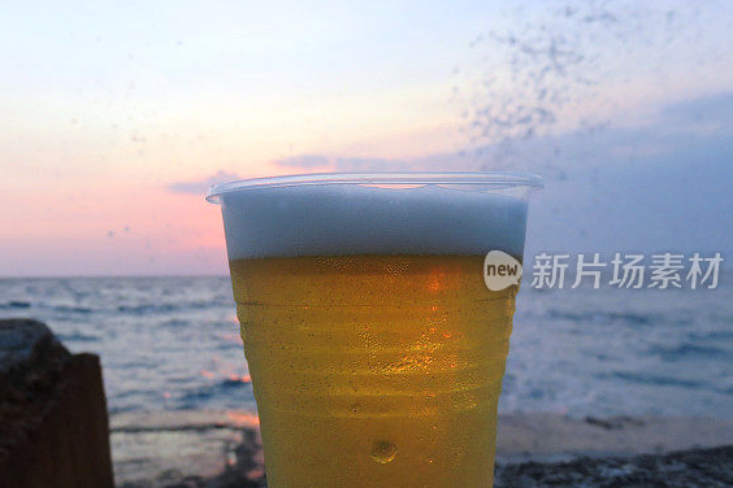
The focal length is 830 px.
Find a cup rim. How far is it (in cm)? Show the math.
Position in the image: (382, 181)
Endpoints: (208, 191), (538, 178)
Span in pixels = √((538 − 208)² + (191 − 178)²) = 330 px
True span ≈ 9.6 cm
Distance from the camera = focal length × true span / span in pixels = 830 × 9.6 / 330 = 24.1 cm
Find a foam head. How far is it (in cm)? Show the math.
Position in the image: (376, 214)
Endpoints: (225, 217), (524, 212)
Span in pixels = √((524 − 225)² + (217 − 212)²) = 299 px
True span ≈ 8.6 cm
Distance from the camera = focal length × true span / span in pixels = 830 × 8.6 / 299 = 23.9 cm
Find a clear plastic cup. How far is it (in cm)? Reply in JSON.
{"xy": [376, 375], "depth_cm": 23.0}
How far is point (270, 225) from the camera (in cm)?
24.5
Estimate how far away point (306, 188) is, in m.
0.241
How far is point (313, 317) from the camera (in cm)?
23.4
